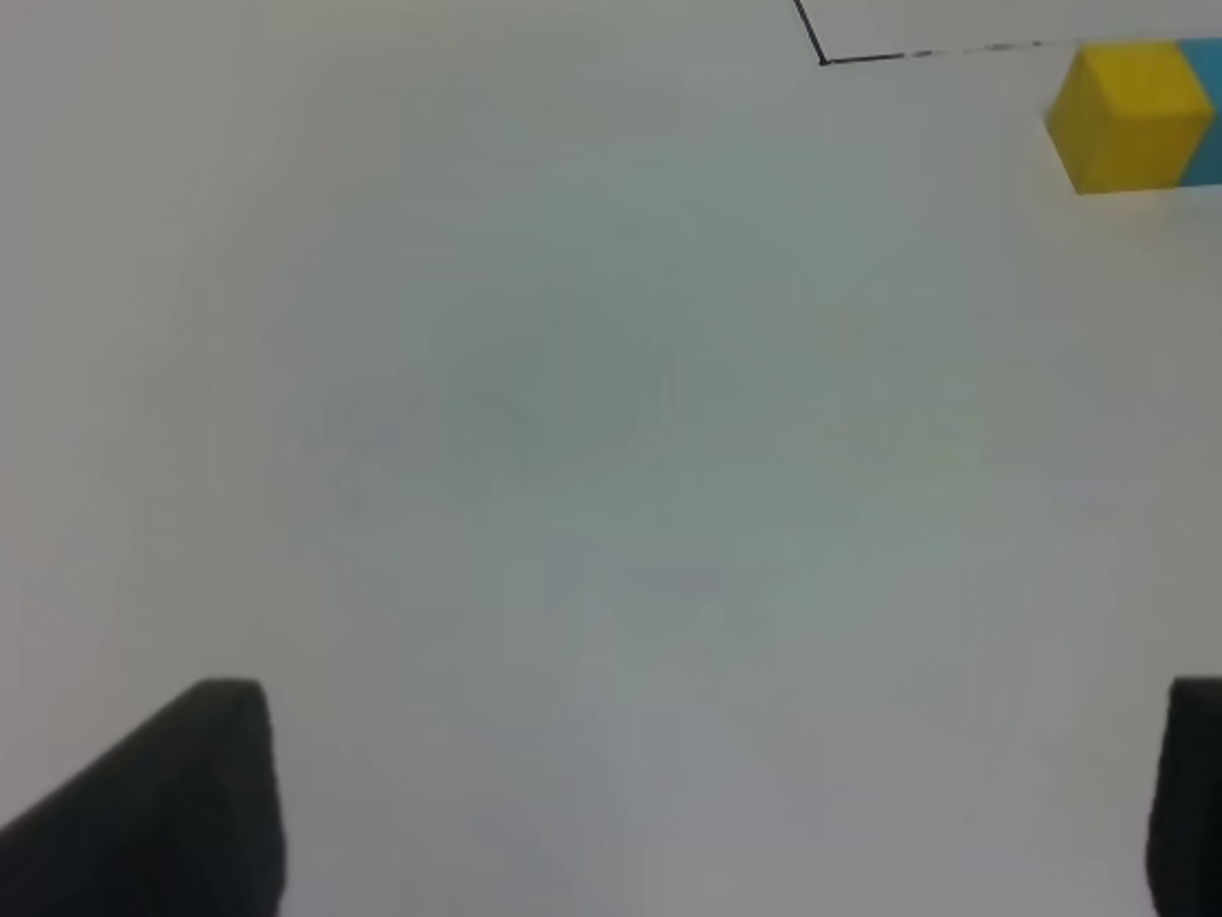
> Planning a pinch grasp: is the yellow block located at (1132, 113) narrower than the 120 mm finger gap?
yes
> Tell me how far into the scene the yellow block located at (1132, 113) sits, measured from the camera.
~0.48 m
